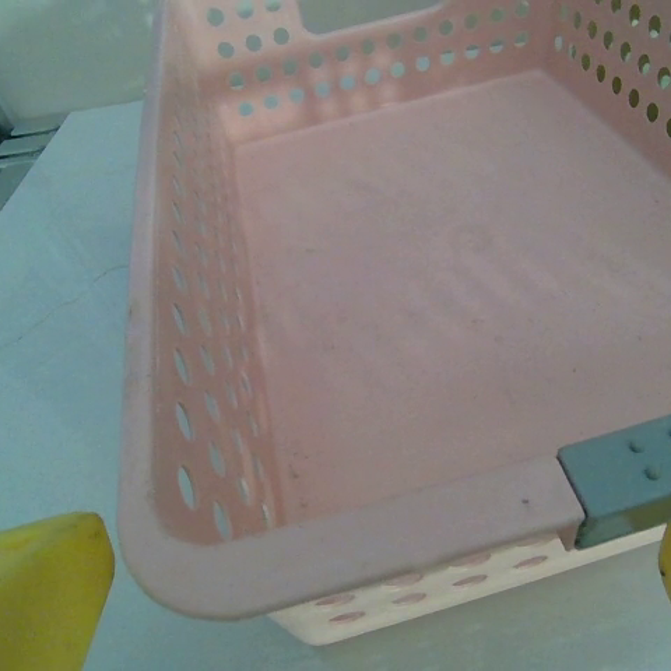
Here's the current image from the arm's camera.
For a straight-on approach to the pink basket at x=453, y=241, what lateral and vertical repositioning does the gripper need first? Measure in m. A rough figure will do. Use a full sentence.
The sideways and vertical offset from the gripper's axis to the pink basket is 0.03 m right and 0.01 m up.

If the gripper moves 0.3 m in the direction it points, is it still short of the pink basket, or not?
no

